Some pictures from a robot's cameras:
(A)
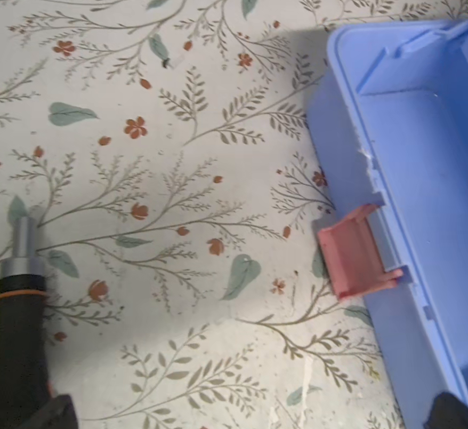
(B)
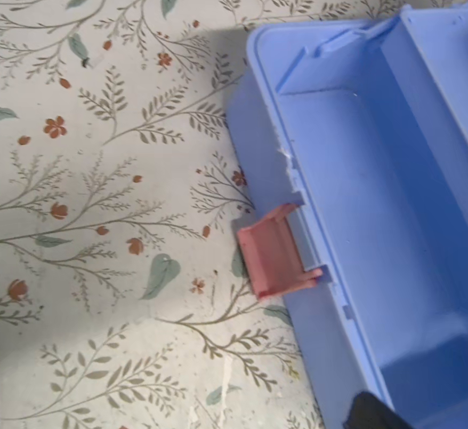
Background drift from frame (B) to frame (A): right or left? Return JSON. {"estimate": "right"}
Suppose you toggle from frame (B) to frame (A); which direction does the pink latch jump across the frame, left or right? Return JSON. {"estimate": "right"}
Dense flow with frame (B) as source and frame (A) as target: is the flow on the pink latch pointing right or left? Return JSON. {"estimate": "right"}
